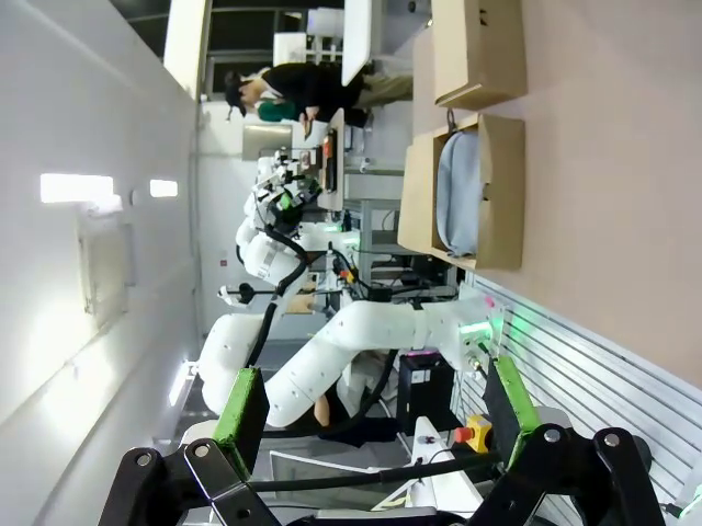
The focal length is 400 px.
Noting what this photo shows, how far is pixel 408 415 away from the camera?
95.51 inches

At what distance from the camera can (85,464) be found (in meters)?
1.980

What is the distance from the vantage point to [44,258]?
185.0 centimetres

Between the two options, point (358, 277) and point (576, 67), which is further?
point (358, 277)

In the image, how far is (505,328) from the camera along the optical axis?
902 mm

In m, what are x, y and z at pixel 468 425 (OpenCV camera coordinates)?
(0.304, 0.398, 0.951)

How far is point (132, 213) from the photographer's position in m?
3.225

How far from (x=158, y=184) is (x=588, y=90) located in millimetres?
4318

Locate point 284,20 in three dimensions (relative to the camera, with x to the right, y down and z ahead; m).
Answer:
(-0.977, -3.696, 5.035)

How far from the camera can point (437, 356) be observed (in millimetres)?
2510

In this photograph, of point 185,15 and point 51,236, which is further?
point 185,15

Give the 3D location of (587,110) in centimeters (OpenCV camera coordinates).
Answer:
(30.5, -20.8, 42.5)

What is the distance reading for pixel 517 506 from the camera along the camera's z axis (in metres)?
0.074

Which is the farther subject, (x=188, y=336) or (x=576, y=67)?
(x=188, y=336)

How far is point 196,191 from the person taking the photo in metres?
5.342

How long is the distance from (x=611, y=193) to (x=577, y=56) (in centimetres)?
19.6

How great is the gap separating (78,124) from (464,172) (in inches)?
107.60

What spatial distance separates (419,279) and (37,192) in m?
2.635

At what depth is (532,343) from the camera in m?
0.789

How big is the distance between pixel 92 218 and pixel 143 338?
1341mm

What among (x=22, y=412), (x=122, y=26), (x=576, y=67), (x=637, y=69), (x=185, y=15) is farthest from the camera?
(x=185, y=15)

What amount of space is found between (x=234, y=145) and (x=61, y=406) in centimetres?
441.7

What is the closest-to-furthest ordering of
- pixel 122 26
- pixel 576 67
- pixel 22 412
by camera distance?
pixel 576 67 < pixel 22 412 < pixel 122 26
